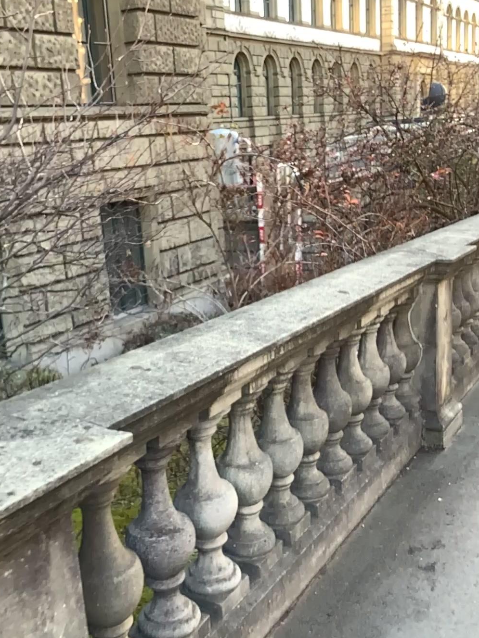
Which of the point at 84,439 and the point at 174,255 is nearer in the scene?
the point at 84,439

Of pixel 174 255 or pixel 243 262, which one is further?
pixel 243 262

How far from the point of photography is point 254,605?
2.55 meters

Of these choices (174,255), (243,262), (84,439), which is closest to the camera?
(84,439)

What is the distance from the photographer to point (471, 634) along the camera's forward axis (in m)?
2.59

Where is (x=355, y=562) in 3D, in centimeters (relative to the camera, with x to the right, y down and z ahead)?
(46, 96, 305)

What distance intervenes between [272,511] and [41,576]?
137 centimetres

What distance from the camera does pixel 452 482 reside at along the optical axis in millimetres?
3768

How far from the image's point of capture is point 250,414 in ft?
8.73

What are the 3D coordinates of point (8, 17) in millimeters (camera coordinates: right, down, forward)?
(-636, -832, 2122)

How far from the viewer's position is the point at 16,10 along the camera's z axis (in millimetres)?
2138

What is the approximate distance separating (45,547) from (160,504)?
64cm

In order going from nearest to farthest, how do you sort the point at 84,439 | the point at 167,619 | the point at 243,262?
the point at 84,439, the point at 167,619, the point at 243,262

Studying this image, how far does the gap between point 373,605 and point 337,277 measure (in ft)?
4.42

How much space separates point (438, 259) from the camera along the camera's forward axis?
3.98 metres

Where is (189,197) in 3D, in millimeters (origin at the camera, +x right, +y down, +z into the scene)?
(-213, -516, 3290)

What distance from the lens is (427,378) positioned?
4233mm

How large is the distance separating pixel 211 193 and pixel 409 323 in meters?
1.28

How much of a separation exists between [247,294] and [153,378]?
2239mm

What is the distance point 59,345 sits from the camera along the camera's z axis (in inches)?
95.0

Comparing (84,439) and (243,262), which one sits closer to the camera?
(84,439)

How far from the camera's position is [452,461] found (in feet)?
13.2

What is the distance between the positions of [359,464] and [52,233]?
1.87 metres
